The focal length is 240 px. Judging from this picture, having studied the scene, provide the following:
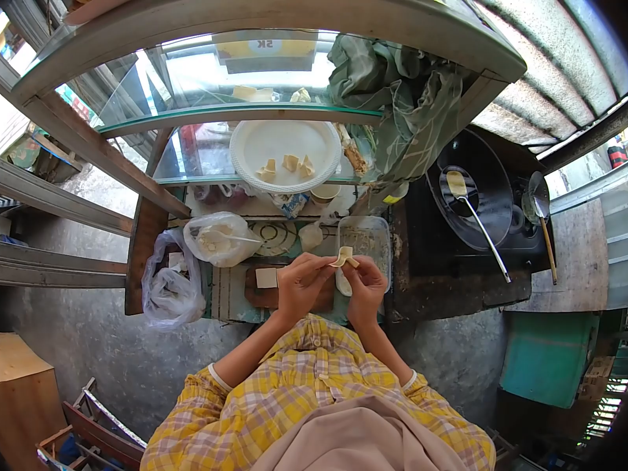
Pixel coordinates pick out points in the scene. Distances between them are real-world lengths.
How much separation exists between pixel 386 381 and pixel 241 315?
0.43m

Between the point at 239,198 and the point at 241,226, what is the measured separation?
0.10m

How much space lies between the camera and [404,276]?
2.193 feet

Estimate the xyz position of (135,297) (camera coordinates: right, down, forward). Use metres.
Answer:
(-0.409, 0.146, 0.432)

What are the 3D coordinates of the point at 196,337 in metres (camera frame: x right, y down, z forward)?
(-0.695, 0.623, 1.233)

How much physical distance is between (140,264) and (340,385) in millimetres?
506

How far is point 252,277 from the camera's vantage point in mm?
598

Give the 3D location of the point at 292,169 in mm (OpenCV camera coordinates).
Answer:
(-38, -119, 422)

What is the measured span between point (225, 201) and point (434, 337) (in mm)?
1612

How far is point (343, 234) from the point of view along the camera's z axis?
0.67 meters

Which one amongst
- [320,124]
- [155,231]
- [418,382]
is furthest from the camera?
[155,231]

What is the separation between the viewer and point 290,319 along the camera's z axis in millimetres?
342

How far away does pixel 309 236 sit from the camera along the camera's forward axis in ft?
2.04

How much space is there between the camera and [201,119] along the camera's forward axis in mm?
479

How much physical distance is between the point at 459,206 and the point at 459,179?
0.273 ft

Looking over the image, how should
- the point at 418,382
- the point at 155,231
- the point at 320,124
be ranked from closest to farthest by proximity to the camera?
the point at 418,382 → the point at 320,124 → the point at 155,231

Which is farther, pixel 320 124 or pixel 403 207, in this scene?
pixel 403 207

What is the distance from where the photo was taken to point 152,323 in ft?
1.36

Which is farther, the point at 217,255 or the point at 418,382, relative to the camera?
the point at 217,255

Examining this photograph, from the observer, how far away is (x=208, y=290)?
23.01 inches

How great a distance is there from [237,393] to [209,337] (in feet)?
4.03

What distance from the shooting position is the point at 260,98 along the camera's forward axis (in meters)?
0.49

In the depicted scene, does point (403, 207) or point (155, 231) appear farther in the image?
point (403, 207)
